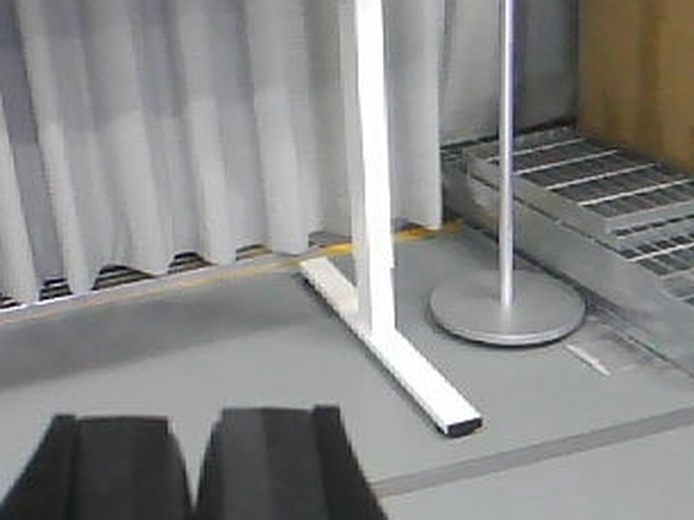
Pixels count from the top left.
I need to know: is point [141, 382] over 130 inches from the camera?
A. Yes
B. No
B.
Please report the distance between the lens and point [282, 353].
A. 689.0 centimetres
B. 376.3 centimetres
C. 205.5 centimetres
C.
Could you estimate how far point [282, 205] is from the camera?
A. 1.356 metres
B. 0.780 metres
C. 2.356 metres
C.
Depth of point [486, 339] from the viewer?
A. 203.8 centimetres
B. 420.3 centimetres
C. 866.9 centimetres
A.
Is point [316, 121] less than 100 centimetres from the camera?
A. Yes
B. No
B.
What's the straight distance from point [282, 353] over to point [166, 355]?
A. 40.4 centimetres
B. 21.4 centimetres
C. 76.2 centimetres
B.
